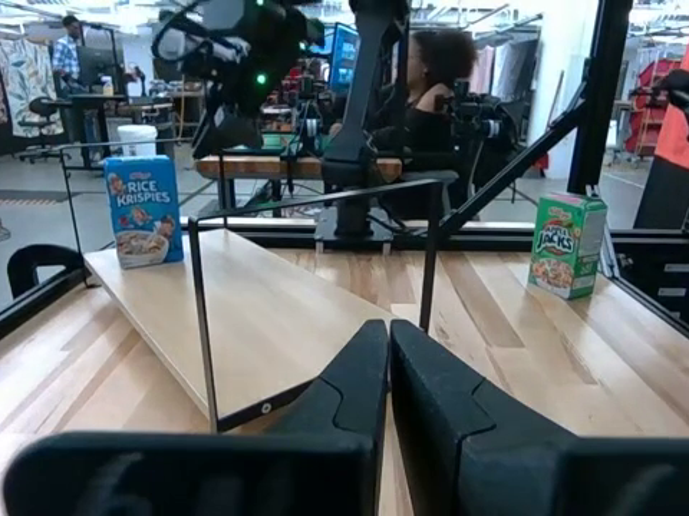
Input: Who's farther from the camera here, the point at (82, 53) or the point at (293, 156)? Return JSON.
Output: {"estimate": "point at (82, 53)"}
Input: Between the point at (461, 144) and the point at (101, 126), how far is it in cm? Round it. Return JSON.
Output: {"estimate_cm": 406}
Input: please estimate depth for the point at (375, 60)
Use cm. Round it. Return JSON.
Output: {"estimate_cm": 71}
